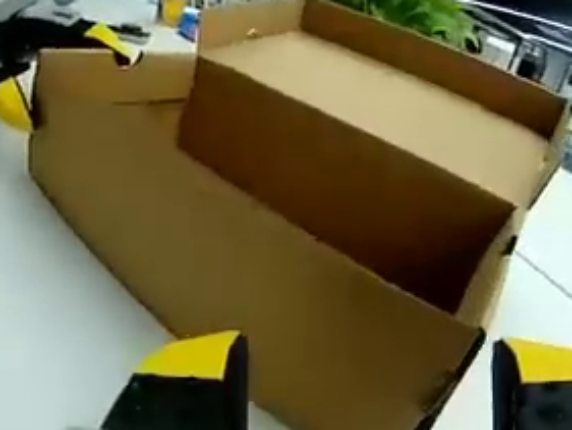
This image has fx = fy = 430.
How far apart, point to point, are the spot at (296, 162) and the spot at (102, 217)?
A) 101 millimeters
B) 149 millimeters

B) 149 millimeters

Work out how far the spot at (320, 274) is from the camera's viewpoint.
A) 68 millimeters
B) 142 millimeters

B) 142 millimeters

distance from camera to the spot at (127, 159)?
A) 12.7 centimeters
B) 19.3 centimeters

B) 19.3 centimeters

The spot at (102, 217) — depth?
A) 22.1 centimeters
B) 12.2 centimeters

A) 22.1 centimeters

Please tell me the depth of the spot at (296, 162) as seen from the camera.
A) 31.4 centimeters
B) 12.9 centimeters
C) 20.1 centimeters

A) 31.4 centimeters

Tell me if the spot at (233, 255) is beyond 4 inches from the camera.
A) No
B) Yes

B) Yes

